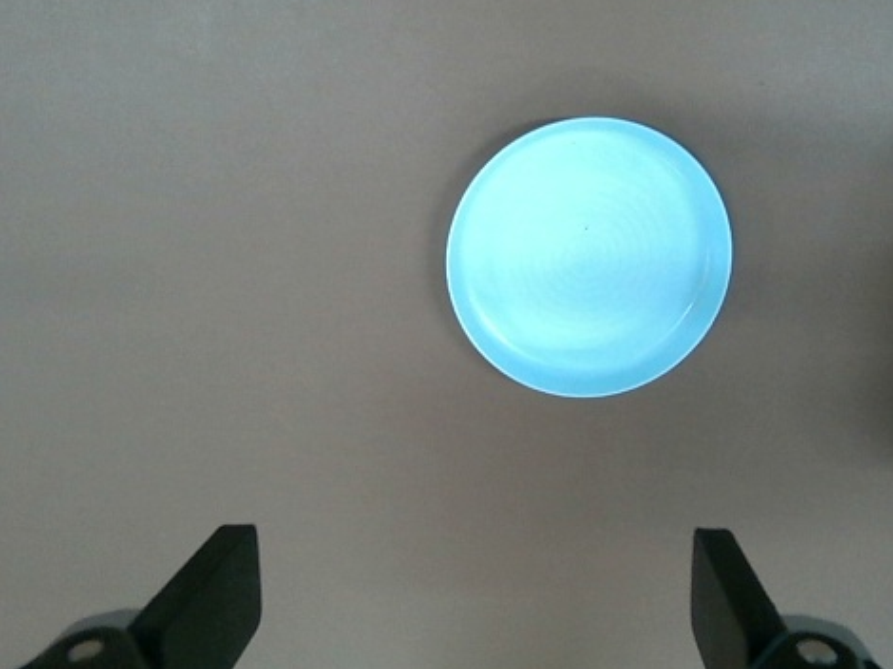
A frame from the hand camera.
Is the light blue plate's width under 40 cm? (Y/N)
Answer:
Y
